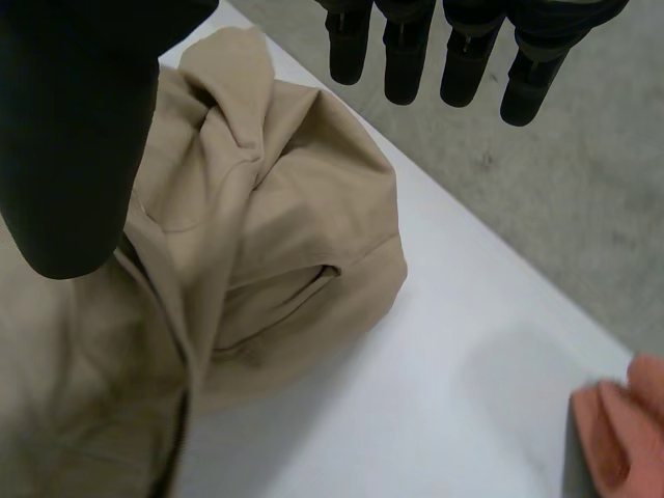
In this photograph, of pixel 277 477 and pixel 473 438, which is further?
pixel 473 438

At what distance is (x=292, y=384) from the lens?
0.224 m

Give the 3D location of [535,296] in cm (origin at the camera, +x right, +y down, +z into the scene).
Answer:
(26.8, 6.5, 52.5)

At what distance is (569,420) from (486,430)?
11.6cm

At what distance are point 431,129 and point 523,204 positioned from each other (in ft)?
0.600

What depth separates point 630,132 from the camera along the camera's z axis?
519 millimetres

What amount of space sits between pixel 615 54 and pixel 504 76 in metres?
0.130

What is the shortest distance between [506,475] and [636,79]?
50.7 cm

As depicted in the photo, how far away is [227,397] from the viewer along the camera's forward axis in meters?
0.194

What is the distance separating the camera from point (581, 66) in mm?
528

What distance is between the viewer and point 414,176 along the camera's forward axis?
0.619 m

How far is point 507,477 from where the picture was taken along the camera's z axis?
257 millimetres

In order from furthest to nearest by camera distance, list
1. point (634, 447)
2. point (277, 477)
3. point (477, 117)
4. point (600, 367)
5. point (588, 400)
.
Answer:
point (477, 117) > point (600, 367) > point (588, 400) > point (634, 447) > point (277, 477)

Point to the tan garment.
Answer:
[260, 260]

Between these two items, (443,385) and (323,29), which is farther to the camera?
(323,29)

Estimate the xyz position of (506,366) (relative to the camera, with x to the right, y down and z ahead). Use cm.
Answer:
(15.5, 10.5, 35.4)

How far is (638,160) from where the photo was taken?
0.522m

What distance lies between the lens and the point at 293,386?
0.223 meters
